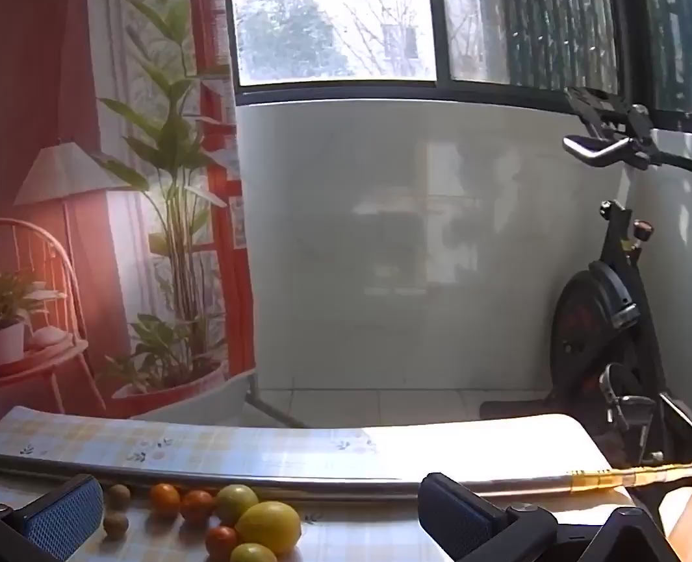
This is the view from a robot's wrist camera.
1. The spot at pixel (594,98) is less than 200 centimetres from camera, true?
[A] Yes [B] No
[A]
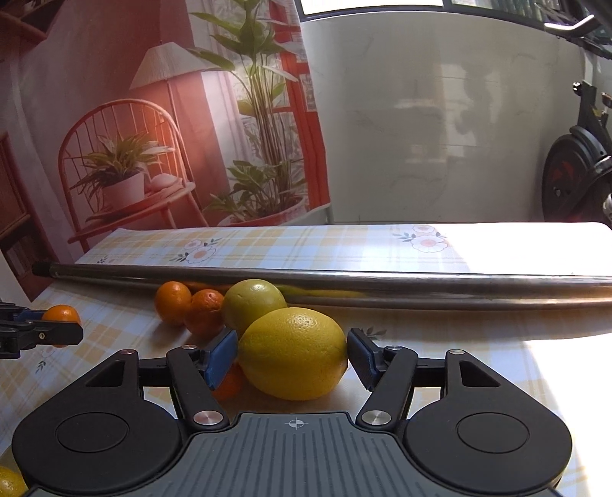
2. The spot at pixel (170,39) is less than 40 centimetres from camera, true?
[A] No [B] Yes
[A]
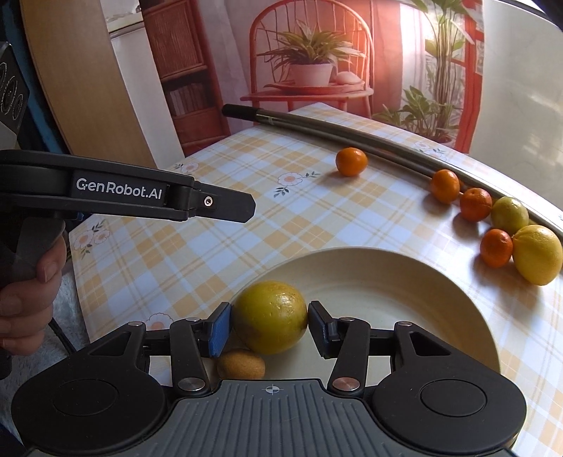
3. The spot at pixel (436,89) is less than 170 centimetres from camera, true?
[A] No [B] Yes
[B]
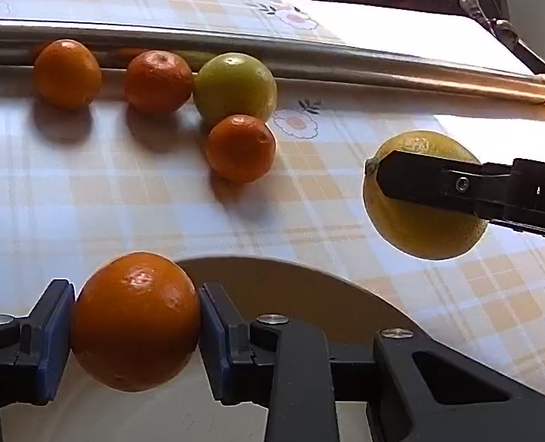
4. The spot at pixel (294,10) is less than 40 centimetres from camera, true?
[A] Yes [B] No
[B]
